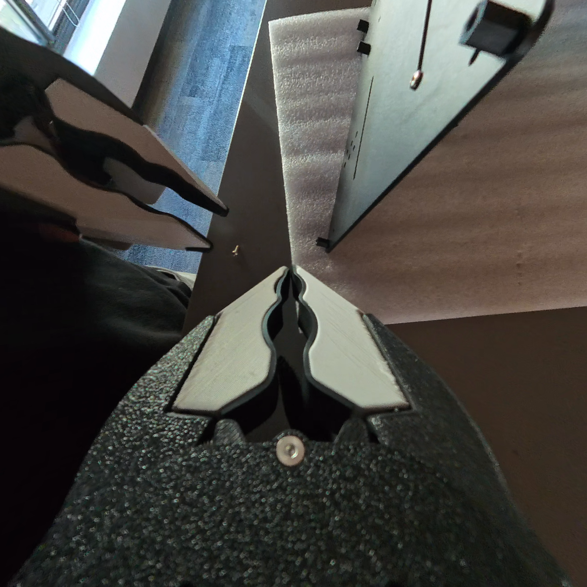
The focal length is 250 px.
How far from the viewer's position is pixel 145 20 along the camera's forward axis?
1629mm

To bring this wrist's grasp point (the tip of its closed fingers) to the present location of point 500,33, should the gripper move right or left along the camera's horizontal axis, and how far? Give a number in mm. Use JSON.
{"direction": "right", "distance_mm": 38}

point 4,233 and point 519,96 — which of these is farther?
point 519,96

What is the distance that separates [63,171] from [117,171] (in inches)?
1.72

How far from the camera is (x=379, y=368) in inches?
2.92

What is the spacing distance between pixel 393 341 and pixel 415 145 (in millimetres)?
61

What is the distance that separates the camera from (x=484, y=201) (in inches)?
6.70

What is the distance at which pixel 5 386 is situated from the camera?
0.370 feet

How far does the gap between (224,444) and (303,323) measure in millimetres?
62

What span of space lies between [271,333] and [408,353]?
53 millimetres

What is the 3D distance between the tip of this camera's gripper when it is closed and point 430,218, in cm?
10.3

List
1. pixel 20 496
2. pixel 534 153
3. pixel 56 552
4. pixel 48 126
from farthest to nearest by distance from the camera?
pixel 534 153 > pixel 48 126 > pixel 20 496 > pixel 56 552

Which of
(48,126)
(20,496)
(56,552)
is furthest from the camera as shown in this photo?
(48,126)

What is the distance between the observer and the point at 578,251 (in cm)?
15.9

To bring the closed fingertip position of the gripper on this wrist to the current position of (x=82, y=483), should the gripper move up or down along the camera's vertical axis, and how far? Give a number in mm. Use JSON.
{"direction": "down", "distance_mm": 54}

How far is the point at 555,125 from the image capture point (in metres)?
0.18

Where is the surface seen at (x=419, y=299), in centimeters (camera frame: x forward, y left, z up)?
(15.8, -8.1, -0.4)

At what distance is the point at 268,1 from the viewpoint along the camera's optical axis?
0.23 metres

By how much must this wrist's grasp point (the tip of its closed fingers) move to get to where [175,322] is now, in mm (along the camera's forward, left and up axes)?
(39, 91, -37)

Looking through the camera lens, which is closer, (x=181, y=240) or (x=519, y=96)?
(x=181, y=240)

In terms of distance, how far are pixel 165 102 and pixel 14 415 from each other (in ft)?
7.24

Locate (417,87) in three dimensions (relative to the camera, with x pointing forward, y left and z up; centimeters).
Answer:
(8.1, -4.1, 6.8)

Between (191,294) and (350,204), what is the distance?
11.9 centimetres

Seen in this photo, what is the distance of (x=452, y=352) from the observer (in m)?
0.15

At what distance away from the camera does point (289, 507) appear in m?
0.04

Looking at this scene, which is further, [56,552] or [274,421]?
[274,421]

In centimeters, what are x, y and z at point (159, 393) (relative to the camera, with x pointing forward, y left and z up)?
(6.7, 3.7, -2.7)
